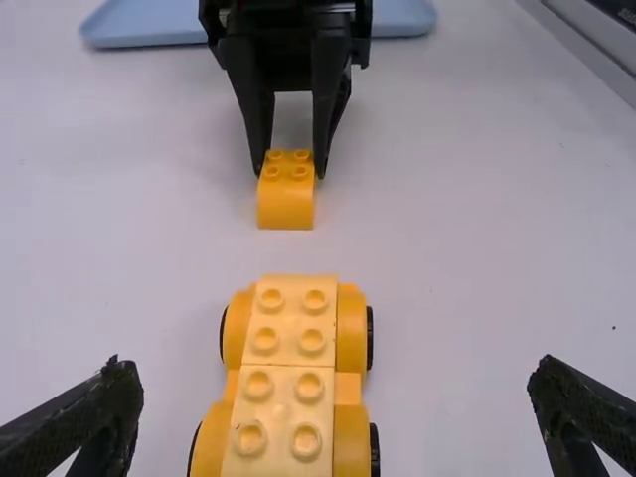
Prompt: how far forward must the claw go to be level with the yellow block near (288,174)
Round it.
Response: The yellow block near (288,174): 6 in.

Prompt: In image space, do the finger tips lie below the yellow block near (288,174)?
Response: Yes.

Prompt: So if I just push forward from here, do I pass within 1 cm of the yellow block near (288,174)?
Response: No

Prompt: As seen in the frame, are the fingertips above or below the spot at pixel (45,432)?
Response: In the frame, the fingertips are above the spot at pixel (45,432).

